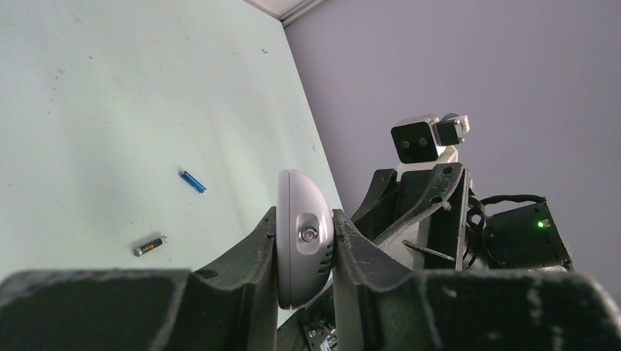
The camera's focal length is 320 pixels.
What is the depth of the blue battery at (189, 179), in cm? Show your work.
Real size ≈ 4.3 cm
Edge pixels: (181, 172), (203, 191)
Size in the image = sqrt((203 - 181)^2 + (191 - 172)^2) = 29 px
Distance from the camera = focal length * real size / size in the image = 320 * 4.3 / 29 = 47.4 cm
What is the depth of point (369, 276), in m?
0.073
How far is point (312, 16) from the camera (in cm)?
94.2
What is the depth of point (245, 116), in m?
0.638
